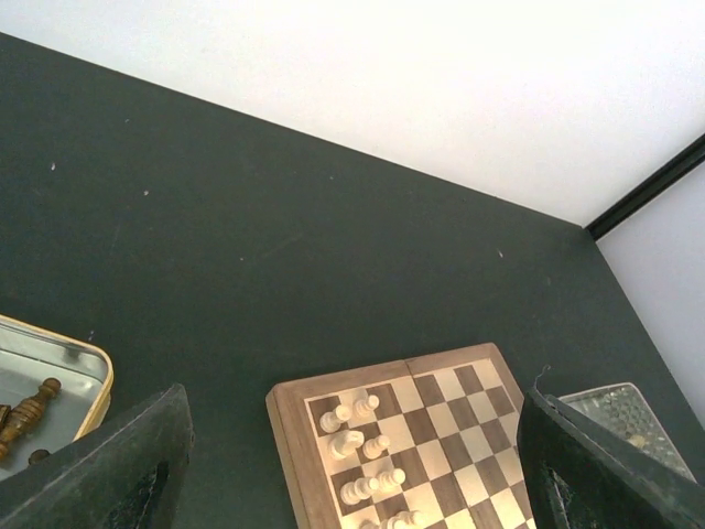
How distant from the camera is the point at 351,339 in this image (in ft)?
1.512

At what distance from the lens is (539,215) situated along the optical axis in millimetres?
836

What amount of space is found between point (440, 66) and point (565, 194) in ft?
1.358

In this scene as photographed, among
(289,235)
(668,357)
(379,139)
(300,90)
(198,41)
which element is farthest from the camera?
(668,357)

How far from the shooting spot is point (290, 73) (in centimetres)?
60.1

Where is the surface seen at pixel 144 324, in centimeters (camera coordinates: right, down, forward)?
(-18.1, 4.9, 37.0)

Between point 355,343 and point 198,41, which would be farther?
point 198,41

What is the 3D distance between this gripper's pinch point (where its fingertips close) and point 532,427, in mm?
37

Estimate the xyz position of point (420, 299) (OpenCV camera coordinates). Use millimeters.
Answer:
(83, 40, 546)

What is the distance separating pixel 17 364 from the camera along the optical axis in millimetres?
307

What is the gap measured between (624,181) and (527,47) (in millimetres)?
404

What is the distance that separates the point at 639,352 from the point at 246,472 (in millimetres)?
672

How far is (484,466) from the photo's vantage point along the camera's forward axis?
0.409 metres

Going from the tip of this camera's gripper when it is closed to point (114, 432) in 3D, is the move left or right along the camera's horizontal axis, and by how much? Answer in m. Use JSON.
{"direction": "left", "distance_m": 0.040}

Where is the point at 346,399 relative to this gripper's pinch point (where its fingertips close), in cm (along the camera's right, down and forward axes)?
(-0.8, 8.5, 29.0)

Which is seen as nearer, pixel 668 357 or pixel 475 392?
pixel 475 392

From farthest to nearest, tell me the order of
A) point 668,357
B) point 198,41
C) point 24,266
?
1. point 668,357
2. point 198,41
3. point 24,266

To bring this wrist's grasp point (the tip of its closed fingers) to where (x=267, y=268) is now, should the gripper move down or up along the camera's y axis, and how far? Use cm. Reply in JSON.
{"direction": "up", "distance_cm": 3.2}

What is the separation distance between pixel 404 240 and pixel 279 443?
33.3 cm

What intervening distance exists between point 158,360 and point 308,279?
18.1 cm

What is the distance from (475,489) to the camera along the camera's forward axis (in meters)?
0.390

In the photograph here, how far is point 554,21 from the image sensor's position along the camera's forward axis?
58.1 centimetres

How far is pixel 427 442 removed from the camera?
1.305ft

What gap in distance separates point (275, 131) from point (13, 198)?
1.090ft

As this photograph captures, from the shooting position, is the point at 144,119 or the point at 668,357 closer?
the point at 144,119

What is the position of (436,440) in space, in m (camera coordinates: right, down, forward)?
(0.077, 0.162, 0.403)

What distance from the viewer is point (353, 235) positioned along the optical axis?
561 mm
